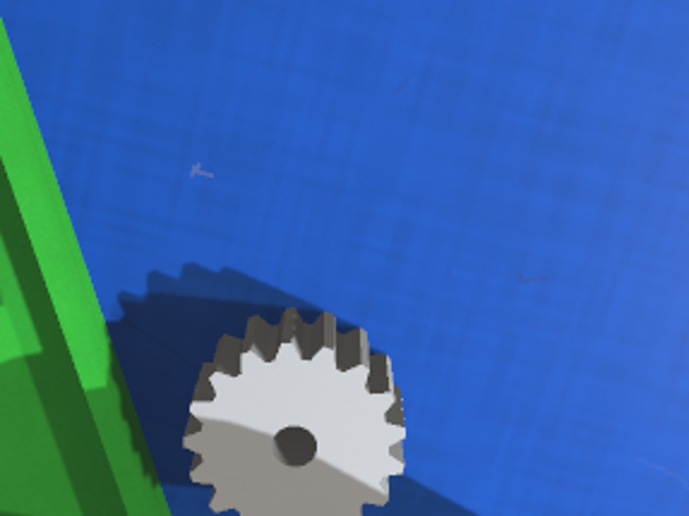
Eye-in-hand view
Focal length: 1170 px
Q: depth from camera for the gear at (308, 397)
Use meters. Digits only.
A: 0.180
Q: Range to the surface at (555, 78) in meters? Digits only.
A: 0.180
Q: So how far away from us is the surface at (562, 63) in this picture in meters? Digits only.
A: 0.180
